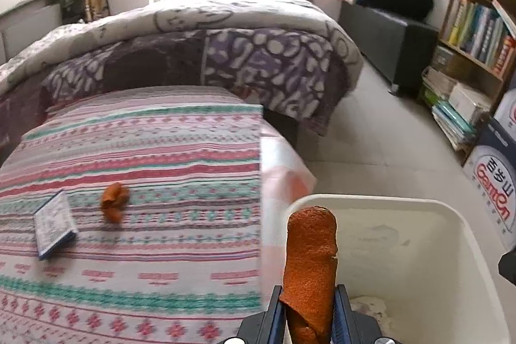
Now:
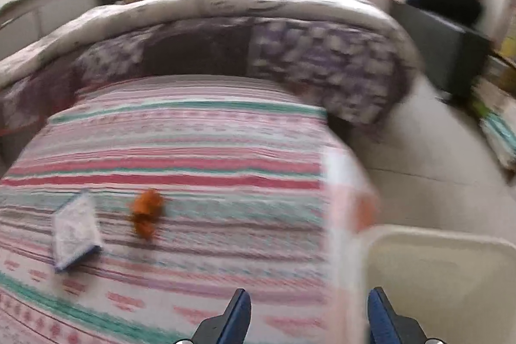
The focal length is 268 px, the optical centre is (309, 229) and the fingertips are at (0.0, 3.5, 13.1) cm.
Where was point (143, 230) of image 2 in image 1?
[112, 216]
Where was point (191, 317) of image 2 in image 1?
[152, 280]
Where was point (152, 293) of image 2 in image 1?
[120, 265]
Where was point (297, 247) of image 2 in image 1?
[237, 215]
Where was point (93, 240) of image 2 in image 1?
[70, 228]
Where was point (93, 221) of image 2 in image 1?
[69, 214]
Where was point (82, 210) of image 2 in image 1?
[59, 206]
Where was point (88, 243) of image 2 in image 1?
[66, 231]
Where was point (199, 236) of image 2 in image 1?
[157, 216]
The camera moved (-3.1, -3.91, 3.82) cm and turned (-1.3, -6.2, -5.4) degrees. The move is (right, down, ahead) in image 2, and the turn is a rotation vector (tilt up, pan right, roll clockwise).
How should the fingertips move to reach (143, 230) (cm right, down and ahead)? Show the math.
Same point in image 1: (112, 216)
Lens distortion: too large to triangulate
Depth ~ 20.9 cm
Right of the camera ~ -15.0 cm
Down from the camera ~ 0.1 cm
From the fingertips = (right, down, depth) - fingertips = (-15.0, 0.1, 20.9) - (0.0, 3.5, 13.1) = (-15.0, -3.4, 7.8) cm
Between the fingers? no
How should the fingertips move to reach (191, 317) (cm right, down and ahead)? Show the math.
Same point in image 1: (152, 280)
Lens distortion: too large to triangulate
Depth ~ 18.1 cm
Right of the camera ~ -9.0 cm
Down from the camera ~ 6.7 cm
From the fingertips = (right, down, depth) - fingertips = (-9.0, 6.7, 18.1) - (0.0, 3.5, 13.1) = (-9.0, 3.2, 5.0) cm
Between the fingers? no
